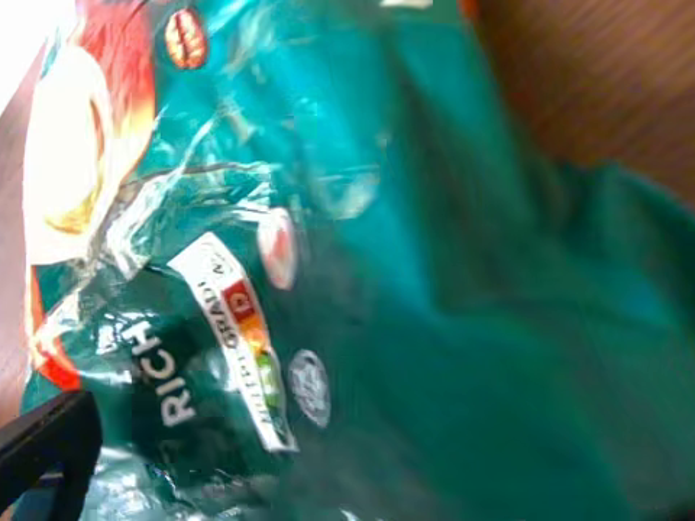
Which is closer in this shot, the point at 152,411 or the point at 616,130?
the point at 152,411

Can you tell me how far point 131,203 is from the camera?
3.93 inches

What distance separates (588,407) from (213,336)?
0.069m

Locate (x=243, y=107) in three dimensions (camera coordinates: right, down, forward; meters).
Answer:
(-0.019, -0.028, 0.087)

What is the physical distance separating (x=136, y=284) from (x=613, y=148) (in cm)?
11.4

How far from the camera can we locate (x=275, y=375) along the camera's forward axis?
0.290ft

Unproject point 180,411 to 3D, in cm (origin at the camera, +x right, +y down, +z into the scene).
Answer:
(-3.4, 3.1, 9.6)

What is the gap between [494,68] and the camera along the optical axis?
0.451ft

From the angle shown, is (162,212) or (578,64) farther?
(578,64)

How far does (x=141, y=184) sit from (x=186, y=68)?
25mm

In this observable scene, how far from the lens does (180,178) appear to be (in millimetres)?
94

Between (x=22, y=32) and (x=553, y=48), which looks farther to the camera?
(x=22, y=32)

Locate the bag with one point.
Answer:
(452,291)

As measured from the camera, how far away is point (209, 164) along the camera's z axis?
9.1 cm

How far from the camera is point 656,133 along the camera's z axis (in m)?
0.107

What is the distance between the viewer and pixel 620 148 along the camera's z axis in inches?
4.40

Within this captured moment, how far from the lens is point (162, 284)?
0.309 ft

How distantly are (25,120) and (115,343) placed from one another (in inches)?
16.67
